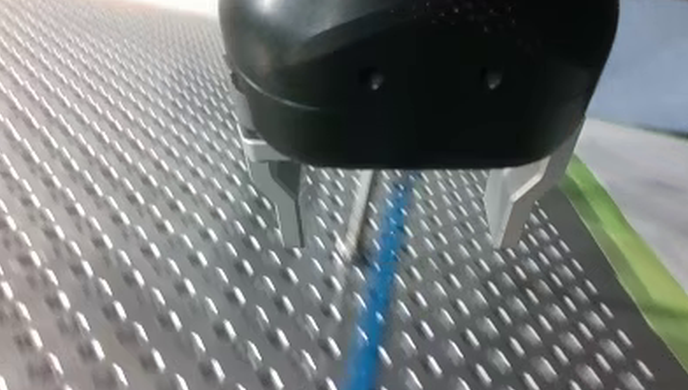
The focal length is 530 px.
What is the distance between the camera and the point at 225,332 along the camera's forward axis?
0.200m

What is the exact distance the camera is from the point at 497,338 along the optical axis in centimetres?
23.0

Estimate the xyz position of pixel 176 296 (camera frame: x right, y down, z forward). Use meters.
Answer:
(-0.066, 0.040, 0.212)

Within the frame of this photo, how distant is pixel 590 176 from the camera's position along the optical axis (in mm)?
451

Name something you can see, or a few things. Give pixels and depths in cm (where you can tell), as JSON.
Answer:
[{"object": "thin post", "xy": [358, 222], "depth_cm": 25.7}, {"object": "blue cable", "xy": [374, 318]}]

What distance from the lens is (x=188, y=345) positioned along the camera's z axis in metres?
0.191

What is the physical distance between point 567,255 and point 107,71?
1.187ft

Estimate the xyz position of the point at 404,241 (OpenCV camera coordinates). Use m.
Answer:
(0.033, 0.025, 0.288)

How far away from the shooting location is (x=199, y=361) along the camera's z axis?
0.186 meters

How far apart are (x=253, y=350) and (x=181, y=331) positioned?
0.089 feet

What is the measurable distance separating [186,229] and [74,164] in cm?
8.1

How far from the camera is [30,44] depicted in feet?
1.451

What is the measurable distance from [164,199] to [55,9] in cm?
39.1

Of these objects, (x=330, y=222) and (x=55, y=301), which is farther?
(x=330, y=222)

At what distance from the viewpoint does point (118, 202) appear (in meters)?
0.263

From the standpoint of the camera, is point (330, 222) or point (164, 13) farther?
point (164, 13)

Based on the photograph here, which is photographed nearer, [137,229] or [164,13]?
[137,229]

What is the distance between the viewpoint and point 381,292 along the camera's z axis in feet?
0.796
